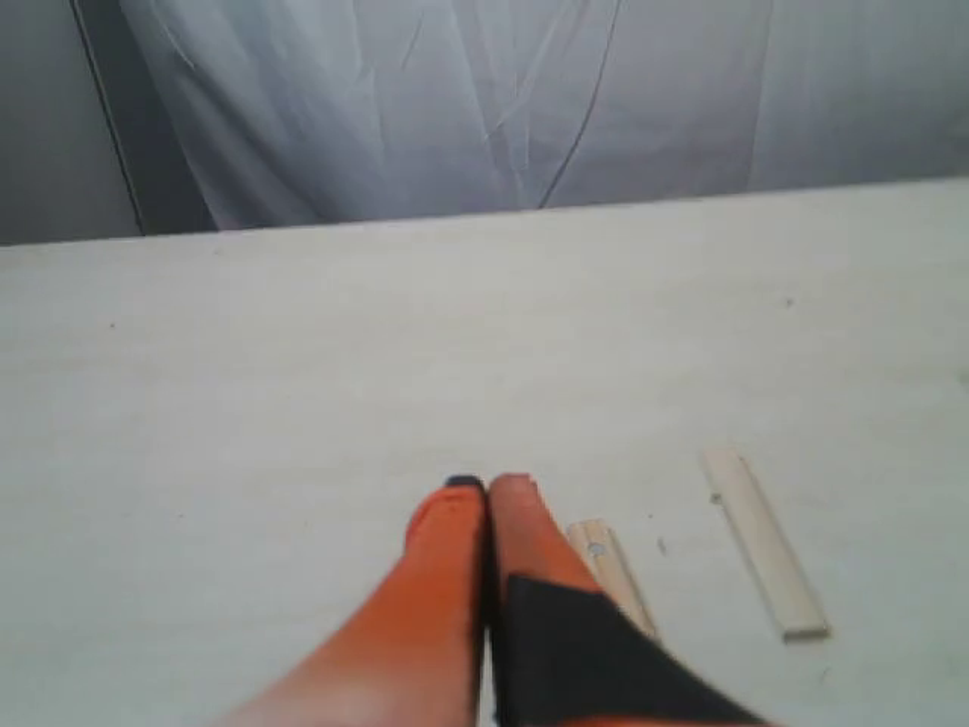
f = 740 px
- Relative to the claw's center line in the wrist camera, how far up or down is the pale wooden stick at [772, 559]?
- You need 5.7 inches down.
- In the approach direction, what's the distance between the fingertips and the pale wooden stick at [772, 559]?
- I'd say 7.2 inches.
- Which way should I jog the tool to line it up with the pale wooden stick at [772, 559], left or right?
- Right, as far as I can tell.
